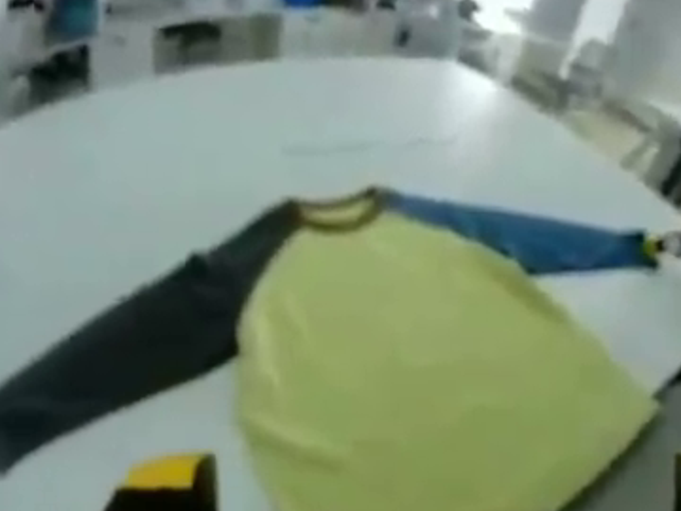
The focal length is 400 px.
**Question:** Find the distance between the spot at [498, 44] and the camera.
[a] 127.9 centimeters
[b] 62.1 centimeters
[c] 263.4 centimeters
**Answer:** c

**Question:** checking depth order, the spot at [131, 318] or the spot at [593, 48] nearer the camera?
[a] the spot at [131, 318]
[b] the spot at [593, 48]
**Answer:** a

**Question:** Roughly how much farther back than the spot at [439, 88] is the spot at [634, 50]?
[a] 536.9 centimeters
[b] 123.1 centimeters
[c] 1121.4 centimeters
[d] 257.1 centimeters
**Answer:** d

